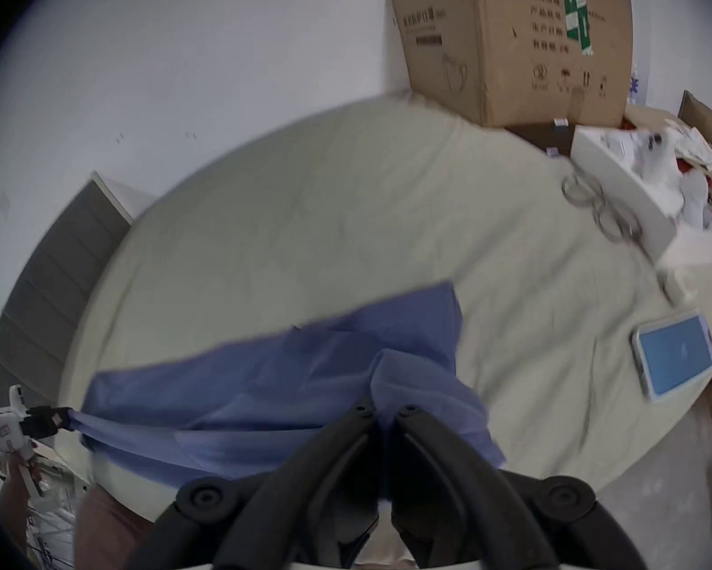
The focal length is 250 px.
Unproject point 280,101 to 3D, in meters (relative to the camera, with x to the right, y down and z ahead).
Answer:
(-0.318, -0.726, 0.817)

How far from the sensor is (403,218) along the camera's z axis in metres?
0.317

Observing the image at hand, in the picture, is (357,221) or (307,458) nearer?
(307,458)

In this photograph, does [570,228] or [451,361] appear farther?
[570,228]

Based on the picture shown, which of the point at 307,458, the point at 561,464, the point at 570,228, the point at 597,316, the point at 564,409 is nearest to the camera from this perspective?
the point at 307,458

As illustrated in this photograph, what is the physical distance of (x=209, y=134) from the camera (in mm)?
849

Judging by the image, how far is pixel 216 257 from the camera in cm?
39.5

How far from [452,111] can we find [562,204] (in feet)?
1.515

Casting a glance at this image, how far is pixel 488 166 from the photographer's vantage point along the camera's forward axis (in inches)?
13.62

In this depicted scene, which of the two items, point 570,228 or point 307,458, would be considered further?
point 570,228

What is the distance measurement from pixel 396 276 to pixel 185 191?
94.2cm

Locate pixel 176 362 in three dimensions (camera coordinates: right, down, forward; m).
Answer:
(-0.246, 0.101, 0.281)

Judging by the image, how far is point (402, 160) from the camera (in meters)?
0.414

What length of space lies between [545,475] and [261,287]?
35.3cm

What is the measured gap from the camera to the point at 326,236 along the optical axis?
33.5 cm

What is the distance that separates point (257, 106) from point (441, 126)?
0.764 metres

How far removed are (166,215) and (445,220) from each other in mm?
881

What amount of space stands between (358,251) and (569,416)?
0.902 feet

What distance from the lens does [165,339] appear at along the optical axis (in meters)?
0.318

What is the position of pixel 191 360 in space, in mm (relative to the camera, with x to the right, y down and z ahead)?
(-211, 93, 272)

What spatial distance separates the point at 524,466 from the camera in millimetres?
125

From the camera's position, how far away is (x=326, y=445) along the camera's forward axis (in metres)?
0.070

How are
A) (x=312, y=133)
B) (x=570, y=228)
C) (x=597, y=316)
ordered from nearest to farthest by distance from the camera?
(x=597, y=316), (x=570, y=228), (x=312, y=133)
